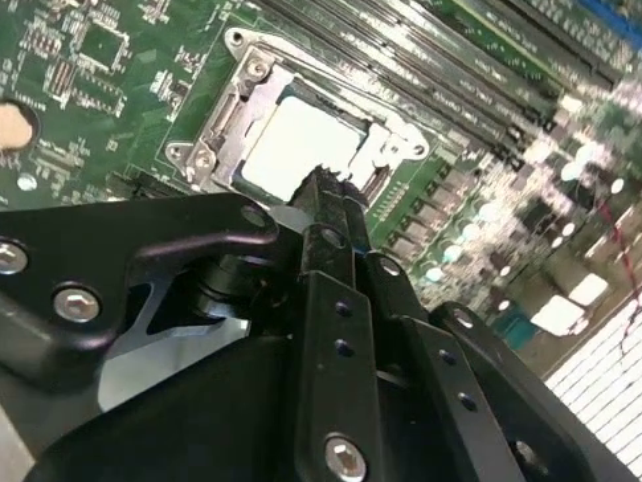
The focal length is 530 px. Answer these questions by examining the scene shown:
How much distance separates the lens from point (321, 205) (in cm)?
13.7

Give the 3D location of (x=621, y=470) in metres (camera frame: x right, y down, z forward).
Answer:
(0.051, 0.039, 0.092)

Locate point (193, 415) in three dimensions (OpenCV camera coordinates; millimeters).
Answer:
(-16, 22, 66)

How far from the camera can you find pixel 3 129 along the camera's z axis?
0.691ft

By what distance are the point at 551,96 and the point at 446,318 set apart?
15.8 centimetres

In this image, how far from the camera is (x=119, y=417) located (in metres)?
0.06

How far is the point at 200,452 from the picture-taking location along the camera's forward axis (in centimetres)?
6.2

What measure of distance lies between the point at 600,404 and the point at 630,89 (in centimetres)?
14.2

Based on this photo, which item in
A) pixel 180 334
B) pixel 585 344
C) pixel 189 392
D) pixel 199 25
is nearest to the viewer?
pixel 189 392

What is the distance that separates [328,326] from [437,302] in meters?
0.21

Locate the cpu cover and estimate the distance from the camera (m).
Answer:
(221,119), 0.219 m

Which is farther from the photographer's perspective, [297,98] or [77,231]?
[297,98]

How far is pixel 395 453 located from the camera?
0.08 m

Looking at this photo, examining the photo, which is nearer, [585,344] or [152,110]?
[152,110]

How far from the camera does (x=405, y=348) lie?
0.10 metres

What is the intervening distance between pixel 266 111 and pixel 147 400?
0.17 meters

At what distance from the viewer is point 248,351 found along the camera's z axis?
81mm

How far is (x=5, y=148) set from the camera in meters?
0.22
